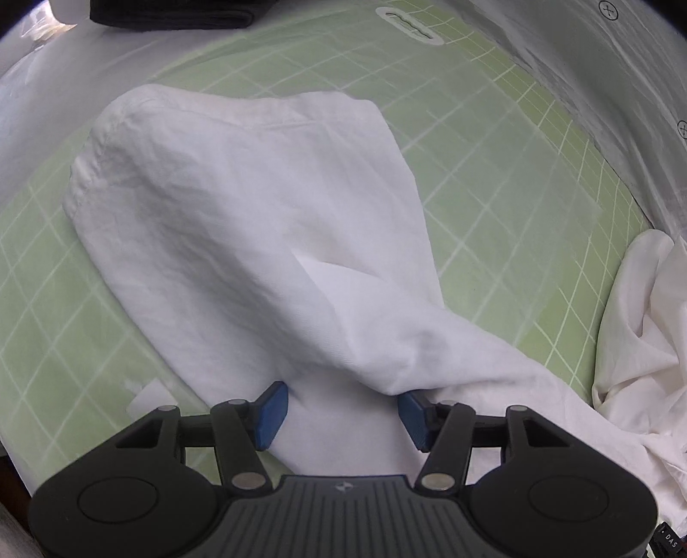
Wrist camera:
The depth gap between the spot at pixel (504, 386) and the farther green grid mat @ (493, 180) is 7.7 centimeters.
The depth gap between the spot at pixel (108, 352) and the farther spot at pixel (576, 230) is 10.7 centimeters.
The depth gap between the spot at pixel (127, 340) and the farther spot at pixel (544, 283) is 7.5 centimeters.
